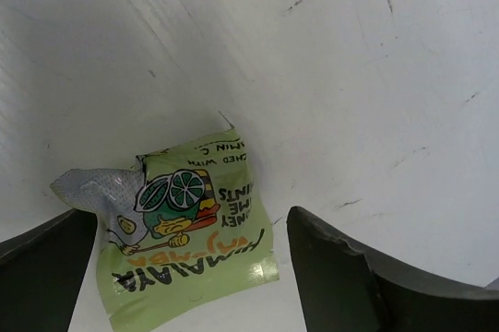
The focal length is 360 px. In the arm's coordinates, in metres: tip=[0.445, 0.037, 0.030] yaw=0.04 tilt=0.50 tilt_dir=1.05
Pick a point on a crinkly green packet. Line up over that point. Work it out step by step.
Crinkly green packet: at (188, 241)
Going straight down, the gripper lands at: (190, 212)
Offset right in the picture: about -0.002 m
Offset up in the picture: about -0.015 m
Picture right, in the arm's axes = (cos(yaw), sin(yaw)) = (cos(0.04), sin(0.04)) = (0.999, 0.040)
Picture up, in the arm's axes = (-sin(yaw), cos(yaw)) = (-0.040, 0.999)
Move = offset right * picture right + offset up * picture up = -0.002 * (0.999, 0.040) + (-0.015) * (-0.040, 0.999) = (-0.001, -0.015) m
New position = tip + move = (0.445, 0.037) + (-0.001, -0.015) = (0.444, 0.022) m
Length of the move = sqrt((-0.001)^2 + (-0.015)^2) = 0.015 m
Lined up before the move (within 0.02 m)? 0.015 < 0.02, so yes
